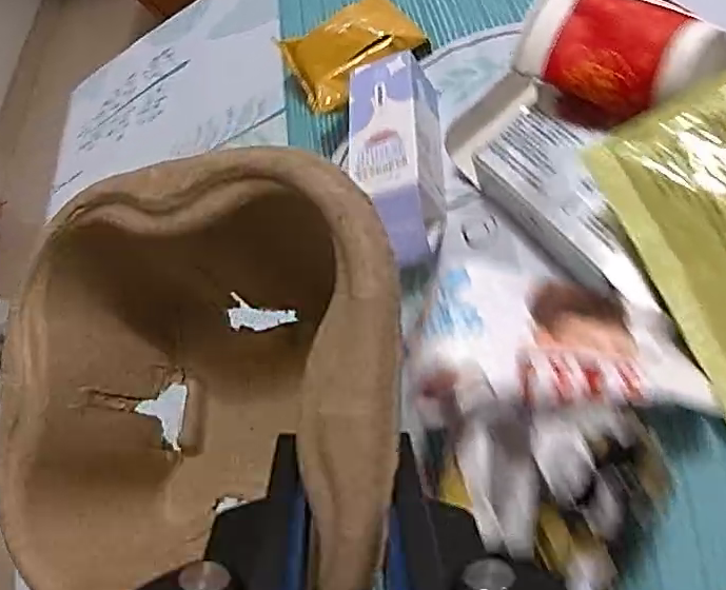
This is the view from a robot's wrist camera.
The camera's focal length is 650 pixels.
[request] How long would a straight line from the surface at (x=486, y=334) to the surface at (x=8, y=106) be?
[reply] 266.0 centimeters
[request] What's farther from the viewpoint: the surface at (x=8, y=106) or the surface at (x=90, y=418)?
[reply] the surface at (x=8, y=106)
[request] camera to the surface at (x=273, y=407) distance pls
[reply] 15.1 centimeters
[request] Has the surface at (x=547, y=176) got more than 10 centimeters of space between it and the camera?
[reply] yep
